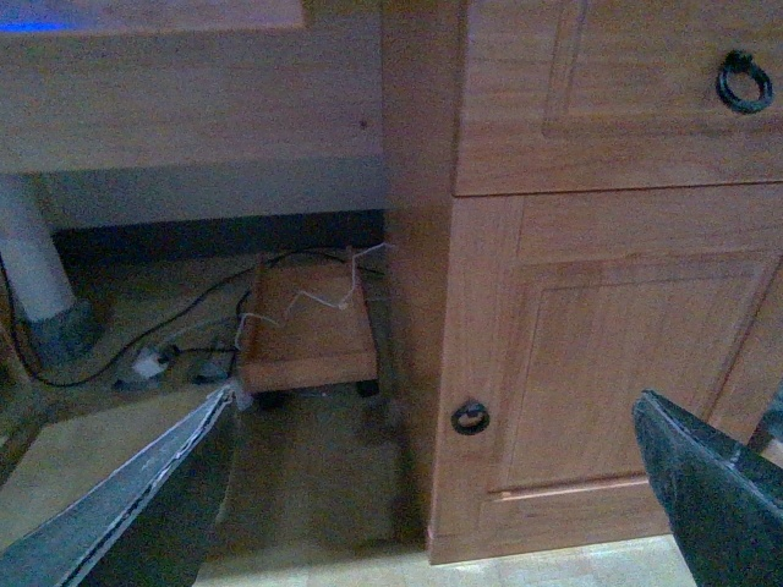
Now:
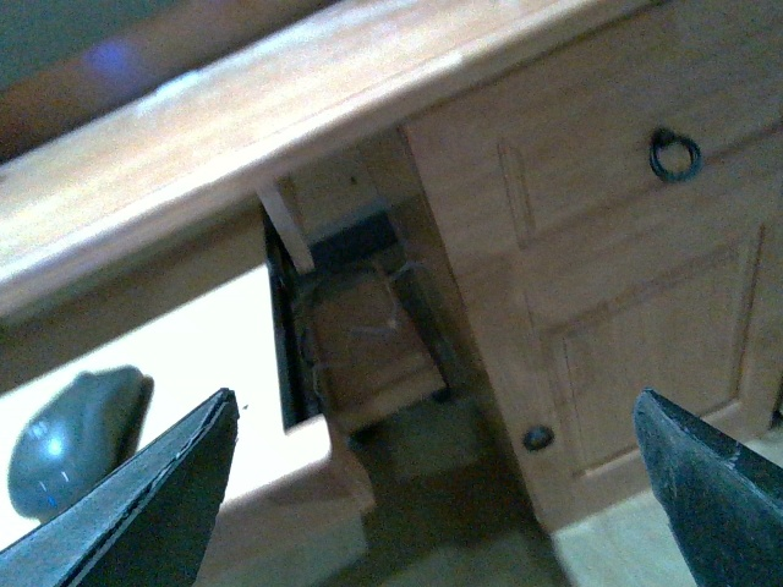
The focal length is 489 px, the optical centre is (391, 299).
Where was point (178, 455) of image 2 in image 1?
on the gripper
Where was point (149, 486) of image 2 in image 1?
on the gripper
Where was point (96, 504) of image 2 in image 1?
on the gripper
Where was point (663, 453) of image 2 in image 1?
on the gripper
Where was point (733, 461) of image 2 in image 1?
on the gripper
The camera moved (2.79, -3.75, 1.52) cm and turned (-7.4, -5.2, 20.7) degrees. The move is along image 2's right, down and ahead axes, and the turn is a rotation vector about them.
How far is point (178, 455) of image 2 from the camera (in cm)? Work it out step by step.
Same point in image 1: it moves with the camera, so can't triangulate
Depth ~ 7.7 cm
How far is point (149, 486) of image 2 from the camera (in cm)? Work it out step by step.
Same point in image 1: it moves with the camera, so can't triangulate
Depth ~ 7.0 cm
